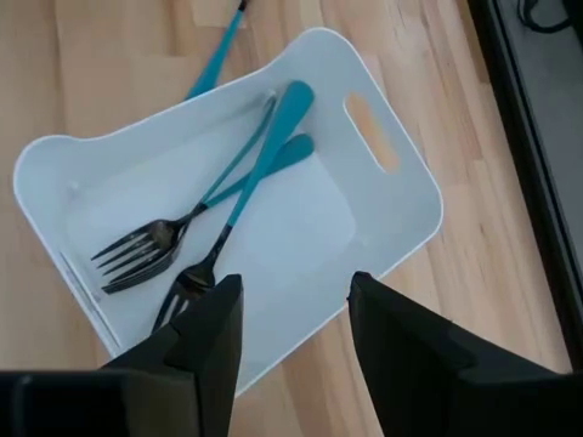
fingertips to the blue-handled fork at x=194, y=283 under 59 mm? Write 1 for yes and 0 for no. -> 0
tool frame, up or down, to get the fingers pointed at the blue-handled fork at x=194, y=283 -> The gripper should go down.
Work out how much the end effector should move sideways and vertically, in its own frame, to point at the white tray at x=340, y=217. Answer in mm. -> Move the gripper 47 mm to the right and 46 mm down.
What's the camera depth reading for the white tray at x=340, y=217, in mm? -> It's 295 mm away.
